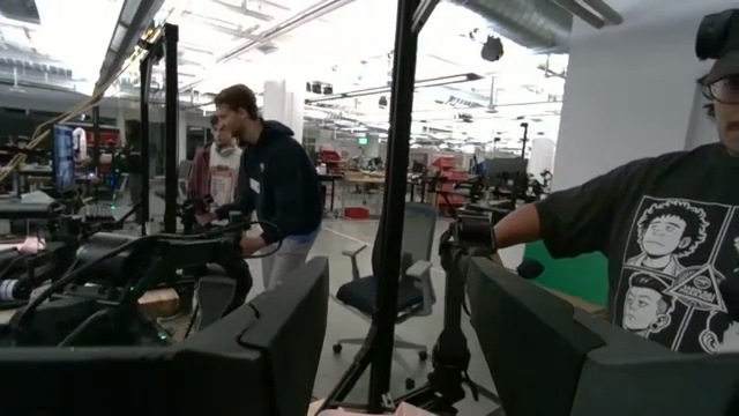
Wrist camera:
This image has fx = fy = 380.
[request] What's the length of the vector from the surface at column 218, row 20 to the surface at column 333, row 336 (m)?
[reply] 3.833 meters
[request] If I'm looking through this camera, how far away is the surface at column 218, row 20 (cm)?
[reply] 433.4 centimeters
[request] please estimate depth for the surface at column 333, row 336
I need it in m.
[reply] 2.768 meters
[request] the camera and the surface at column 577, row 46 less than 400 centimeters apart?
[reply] yes
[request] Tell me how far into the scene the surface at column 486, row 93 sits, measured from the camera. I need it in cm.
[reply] 467.4 centimeters
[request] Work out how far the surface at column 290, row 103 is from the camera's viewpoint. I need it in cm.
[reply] 499.7 centimeters
